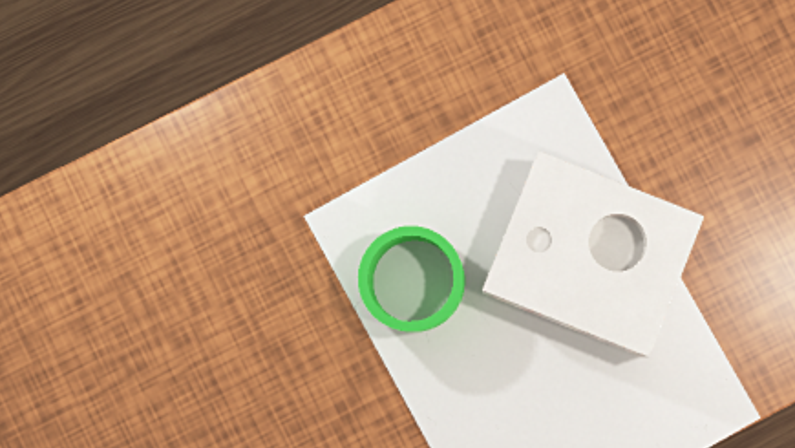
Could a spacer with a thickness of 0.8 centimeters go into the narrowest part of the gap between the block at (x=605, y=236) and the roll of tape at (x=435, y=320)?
yes
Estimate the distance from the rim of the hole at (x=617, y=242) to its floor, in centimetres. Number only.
2.0
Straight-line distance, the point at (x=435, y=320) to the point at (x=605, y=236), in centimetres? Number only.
16.9
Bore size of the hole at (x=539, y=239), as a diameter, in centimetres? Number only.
2.3
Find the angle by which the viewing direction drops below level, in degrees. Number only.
82
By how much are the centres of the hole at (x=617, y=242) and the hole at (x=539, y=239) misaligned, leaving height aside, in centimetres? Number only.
6.9
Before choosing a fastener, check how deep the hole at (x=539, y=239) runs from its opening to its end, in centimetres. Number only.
0.4
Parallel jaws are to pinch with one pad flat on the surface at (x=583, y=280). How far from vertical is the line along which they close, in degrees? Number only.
0
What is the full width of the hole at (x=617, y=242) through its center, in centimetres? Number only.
5.1
